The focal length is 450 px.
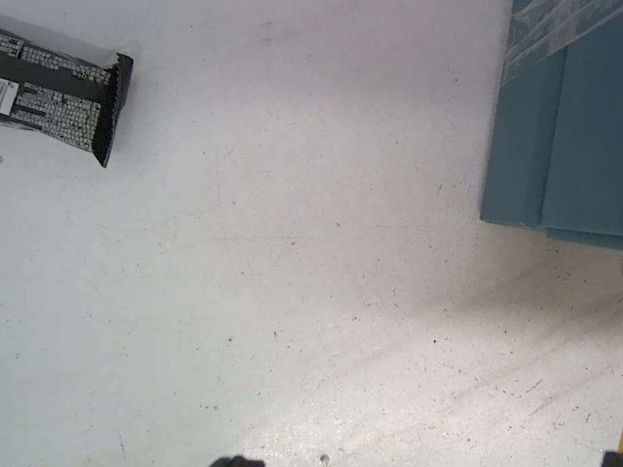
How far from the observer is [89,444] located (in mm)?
271

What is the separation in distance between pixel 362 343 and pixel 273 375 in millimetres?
54

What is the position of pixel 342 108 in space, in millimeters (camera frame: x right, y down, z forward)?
(20, -68, 262)

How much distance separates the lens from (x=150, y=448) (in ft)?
0.896

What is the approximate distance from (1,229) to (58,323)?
0.168ft

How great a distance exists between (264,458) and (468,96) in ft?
0.778

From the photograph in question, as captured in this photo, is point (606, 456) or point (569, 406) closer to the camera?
point (606, 456)

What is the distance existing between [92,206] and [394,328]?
176 millimetres

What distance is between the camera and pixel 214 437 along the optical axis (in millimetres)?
274

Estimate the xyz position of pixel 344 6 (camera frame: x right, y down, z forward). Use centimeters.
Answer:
(2.1, -12.3, 25.8)

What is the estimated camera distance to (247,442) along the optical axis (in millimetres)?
276

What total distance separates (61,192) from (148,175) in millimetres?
41

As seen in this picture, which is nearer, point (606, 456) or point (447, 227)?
point (606, 456)

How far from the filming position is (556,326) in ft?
0.918

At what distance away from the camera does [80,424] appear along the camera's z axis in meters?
0.270

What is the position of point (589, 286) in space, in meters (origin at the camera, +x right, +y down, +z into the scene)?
(0.192, 0.035, 0.278)

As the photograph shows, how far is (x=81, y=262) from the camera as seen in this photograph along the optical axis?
0.863 ft

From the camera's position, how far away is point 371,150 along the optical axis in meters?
0.264

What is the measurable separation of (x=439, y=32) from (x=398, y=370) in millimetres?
197

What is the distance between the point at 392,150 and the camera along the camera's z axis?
0.265m

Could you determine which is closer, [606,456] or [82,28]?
[606,456]
